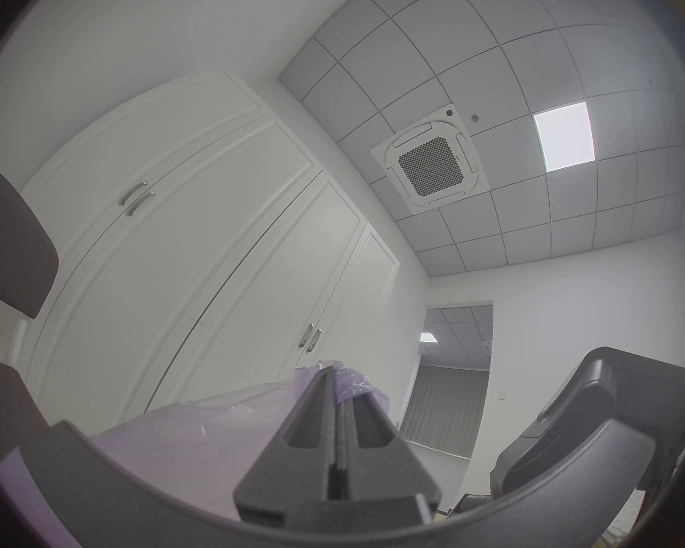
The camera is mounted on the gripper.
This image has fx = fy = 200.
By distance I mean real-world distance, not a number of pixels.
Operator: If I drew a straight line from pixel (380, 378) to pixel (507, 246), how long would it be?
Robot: About 214.9 cm, straight-line.
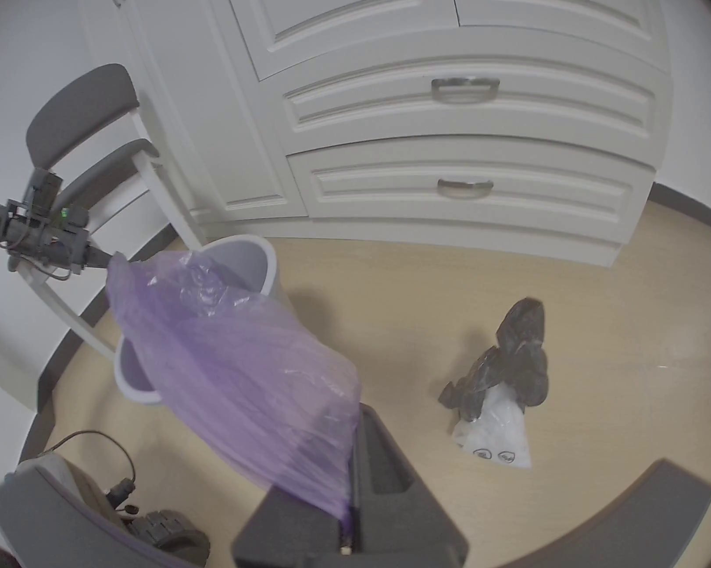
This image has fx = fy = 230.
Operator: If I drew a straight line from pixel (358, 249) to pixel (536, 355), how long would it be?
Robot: About 48.8 cm, straight-line.
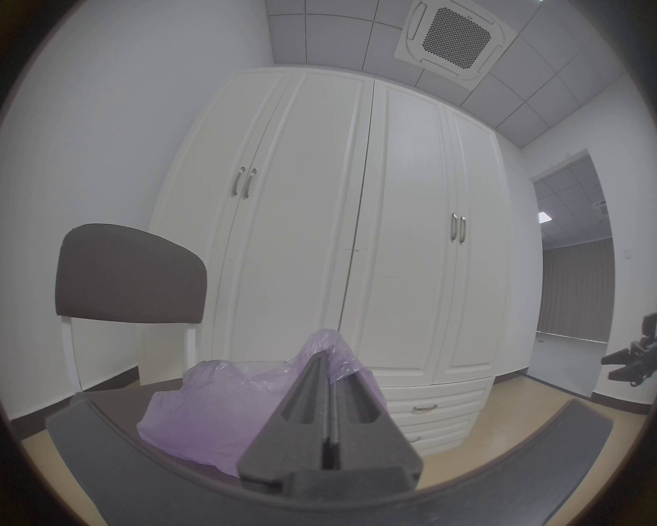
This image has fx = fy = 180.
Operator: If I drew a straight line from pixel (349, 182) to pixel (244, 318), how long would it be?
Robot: About 56.0 cm, straight-line.
